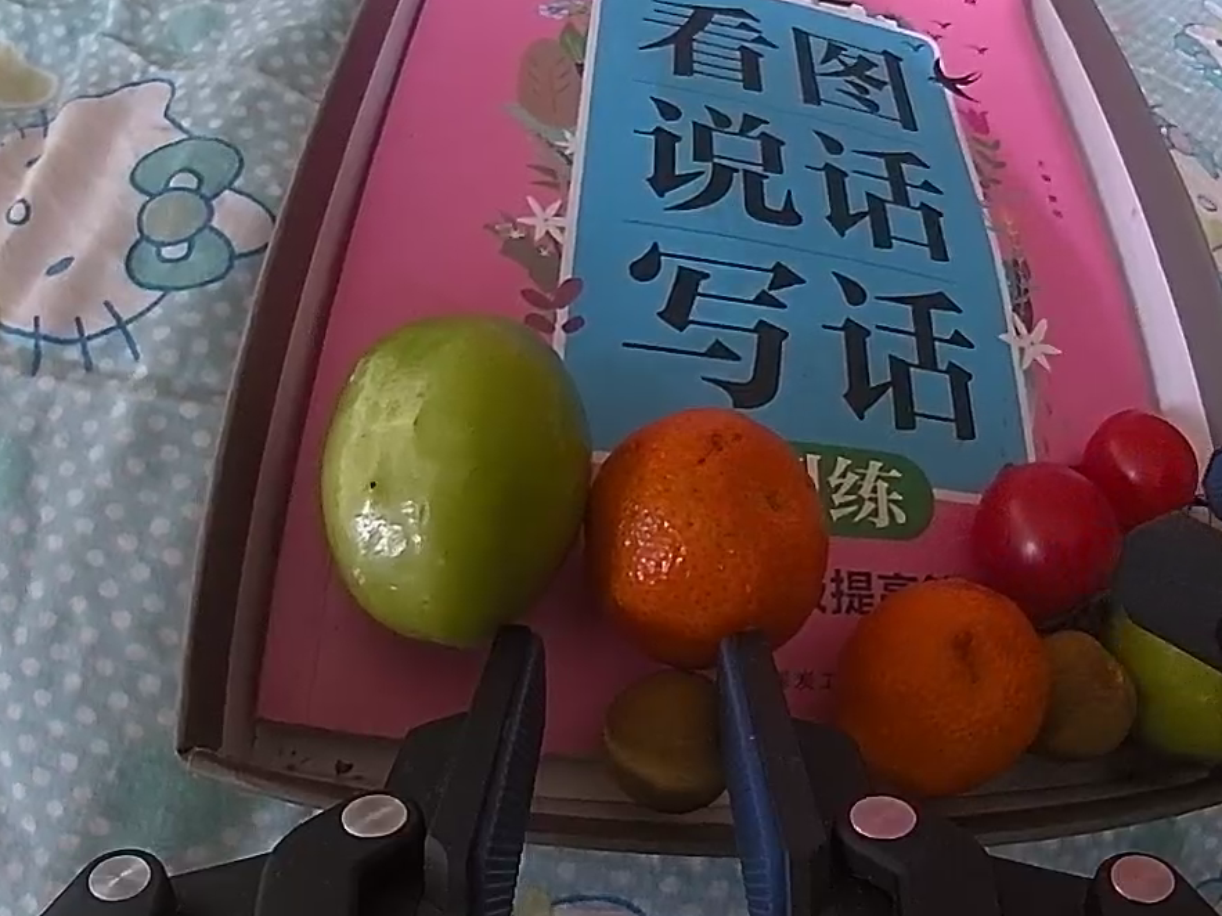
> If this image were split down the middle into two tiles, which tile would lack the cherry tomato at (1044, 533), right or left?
left
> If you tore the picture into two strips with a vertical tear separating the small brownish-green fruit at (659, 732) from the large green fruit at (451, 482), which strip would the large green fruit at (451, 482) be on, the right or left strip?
left
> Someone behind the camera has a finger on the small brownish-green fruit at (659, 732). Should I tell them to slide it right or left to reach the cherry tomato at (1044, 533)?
right
